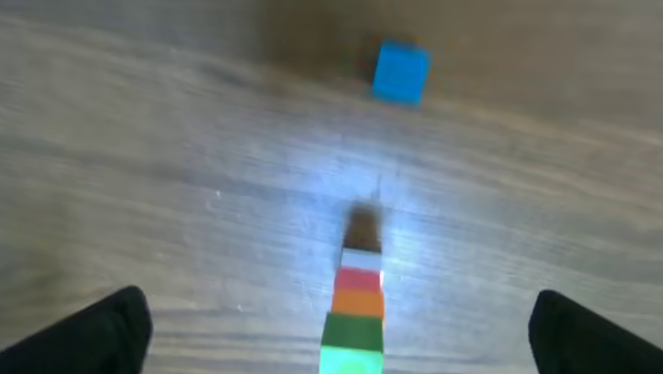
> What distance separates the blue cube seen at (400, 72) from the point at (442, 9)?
about 5.3 centimetres
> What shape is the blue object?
Roughly a cube
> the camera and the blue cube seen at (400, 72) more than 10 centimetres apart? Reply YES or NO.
YES
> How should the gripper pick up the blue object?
Line the jaws up with two opposite sides and close them gently.
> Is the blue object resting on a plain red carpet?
No, it's on a wood-grain surface
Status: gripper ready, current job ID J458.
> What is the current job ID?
J458
